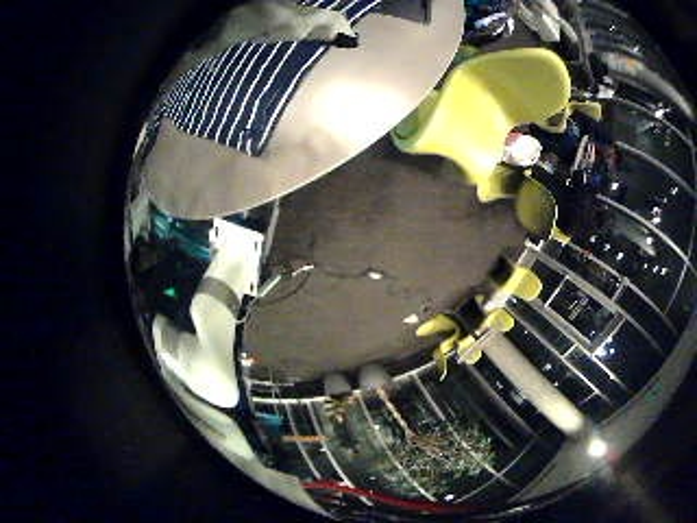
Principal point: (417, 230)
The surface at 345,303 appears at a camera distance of 1.4 metres.
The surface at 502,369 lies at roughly 2.4 metres from the camera.
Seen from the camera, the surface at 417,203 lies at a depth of 1.3 metres.
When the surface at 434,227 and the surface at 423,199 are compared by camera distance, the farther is the surface at 434,227.
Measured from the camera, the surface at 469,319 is 2.7 metres away.
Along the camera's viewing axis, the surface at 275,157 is 0.2 metres out.
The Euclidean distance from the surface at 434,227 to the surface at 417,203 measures 0.3 metres.
